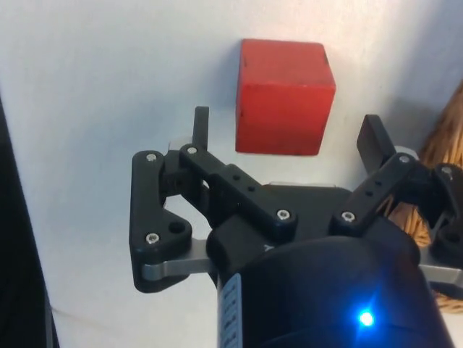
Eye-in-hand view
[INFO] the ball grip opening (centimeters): not found
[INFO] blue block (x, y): no blue block in view
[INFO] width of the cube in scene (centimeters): 5
